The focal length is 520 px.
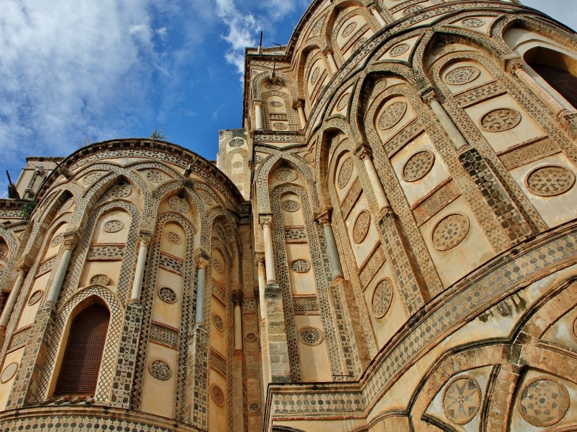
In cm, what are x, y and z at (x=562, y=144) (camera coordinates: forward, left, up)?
(712, -366, 96)

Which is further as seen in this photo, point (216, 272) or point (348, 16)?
point (348, 16)

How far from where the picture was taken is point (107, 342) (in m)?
8.75

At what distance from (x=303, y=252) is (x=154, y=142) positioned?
539 centimetres

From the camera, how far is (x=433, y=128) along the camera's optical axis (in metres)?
8.51

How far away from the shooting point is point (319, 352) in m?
8.46

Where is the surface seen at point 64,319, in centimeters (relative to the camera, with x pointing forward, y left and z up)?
(912, 393, -183)

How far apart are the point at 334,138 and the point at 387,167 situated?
2625 millimetres

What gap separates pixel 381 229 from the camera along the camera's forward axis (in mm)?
8124

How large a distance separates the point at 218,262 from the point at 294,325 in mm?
3807

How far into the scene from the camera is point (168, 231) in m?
11.5

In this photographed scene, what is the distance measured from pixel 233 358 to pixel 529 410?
639 cm

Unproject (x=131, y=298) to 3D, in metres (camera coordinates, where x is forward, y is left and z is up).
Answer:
(9.45, 2.85, -1.50)

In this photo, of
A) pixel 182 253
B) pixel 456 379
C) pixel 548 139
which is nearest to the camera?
pixel 456 379

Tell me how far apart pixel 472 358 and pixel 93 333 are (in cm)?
637

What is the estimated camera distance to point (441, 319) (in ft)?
20.5

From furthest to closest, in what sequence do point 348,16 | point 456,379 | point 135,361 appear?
point 348,16
point 135,361
point 456,379

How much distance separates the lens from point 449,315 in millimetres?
6181

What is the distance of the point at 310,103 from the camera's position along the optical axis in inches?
557

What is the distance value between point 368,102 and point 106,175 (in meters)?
6.21

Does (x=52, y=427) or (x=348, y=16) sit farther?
(x=348, y=16)

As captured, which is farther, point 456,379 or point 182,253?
point 182,253

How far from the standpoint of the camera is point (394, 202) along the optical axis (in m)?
8.41
